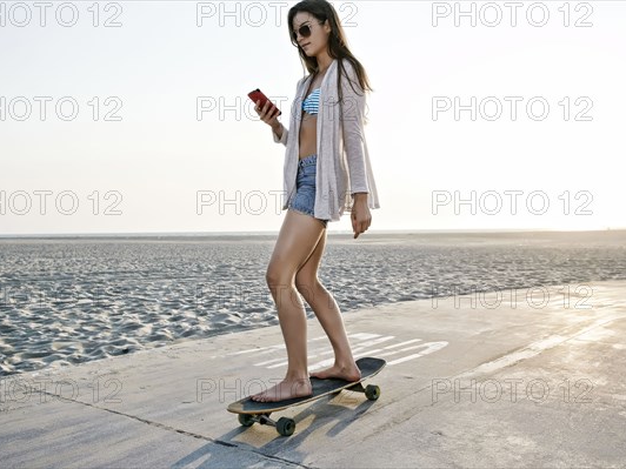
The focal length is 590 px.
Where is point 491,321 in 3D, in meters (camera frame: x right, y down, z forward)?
(2.13, 1.04, 7.07)

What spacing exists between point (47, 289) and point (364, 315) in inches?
312

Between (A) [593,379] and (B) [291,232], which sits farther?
(A) [593,379]

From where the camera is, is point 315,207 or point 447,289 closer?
point 315,207

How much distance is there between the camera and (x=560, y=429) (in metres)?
3.25

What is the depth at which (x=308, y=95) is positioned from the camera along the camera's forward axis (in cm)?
351

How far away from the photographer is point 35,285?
13.8 m

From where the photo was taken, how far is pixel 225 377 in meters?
4.46

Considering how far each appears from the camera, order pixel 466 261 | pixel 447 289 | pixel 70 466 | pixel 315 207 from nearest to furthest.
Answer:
pixel 70 466 < pixel 315 207 < pixel 447 289 < pixel 466 261

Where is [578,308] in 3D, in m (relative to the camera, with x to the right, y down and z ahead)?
(3.68, 1.03, 8.21)

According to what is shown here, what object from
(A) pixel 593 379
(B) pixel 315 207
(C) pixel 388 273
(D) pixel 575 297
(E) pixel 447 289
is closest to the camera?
(B) pixel 315 207

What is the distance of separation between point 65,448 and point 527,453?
2316 mm

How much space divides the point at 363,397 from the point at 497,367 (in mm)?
1420

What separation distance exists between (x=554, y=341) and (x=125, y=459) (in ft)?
14.2

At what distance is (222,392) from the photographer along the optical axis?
407 centimetres

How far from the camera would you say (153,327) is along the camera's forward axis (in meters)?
7.47

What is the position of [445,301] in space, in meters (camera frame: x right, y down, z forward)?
(2.10, 1.06, 9.37)

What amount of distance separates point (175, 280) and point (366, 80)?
12370 millimetres

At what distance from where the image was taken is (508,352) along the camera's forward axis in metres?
5.27

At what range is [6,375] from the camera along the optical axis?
4.90 metres

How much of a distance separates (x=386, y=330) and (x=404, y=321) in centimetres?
74

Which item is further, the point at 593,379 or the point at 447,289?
the point at 447,289

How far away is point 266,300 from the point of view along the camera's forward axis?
1035 cm
